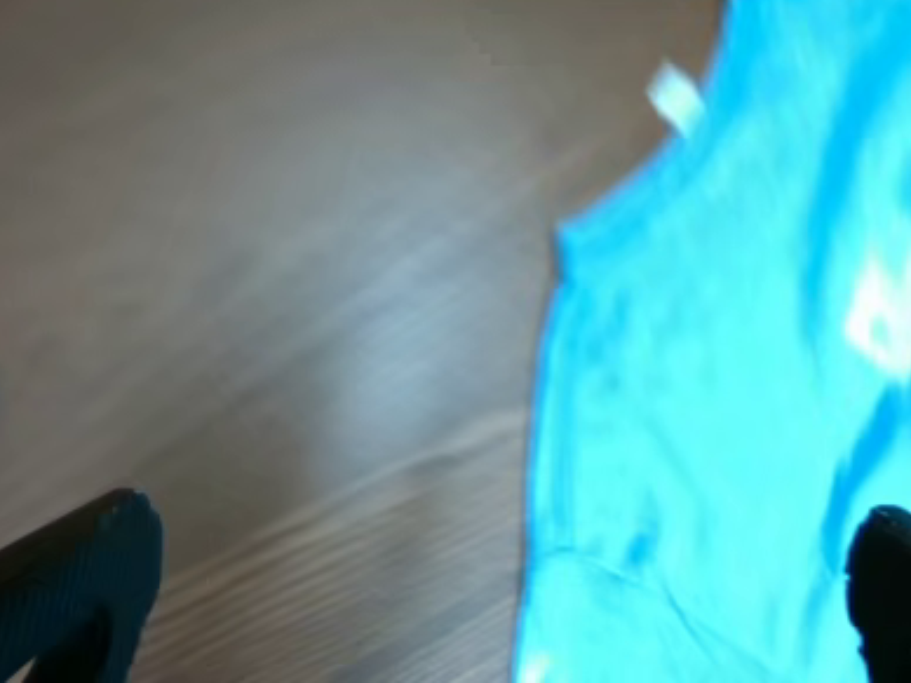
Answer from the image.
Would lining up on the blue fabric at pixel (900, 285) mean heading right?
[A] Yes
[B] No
A
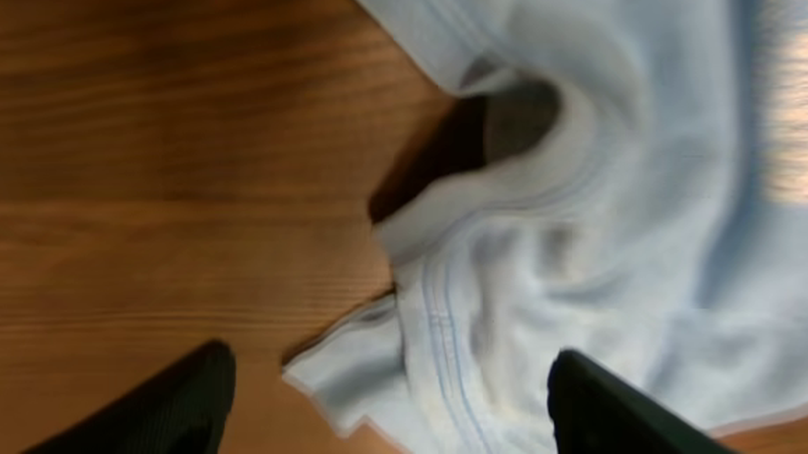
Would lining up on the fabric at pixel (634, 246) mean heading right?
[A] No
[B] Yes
B
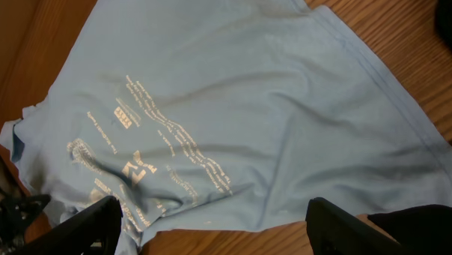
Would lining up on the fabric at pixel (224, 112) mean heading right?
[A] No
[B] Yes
B
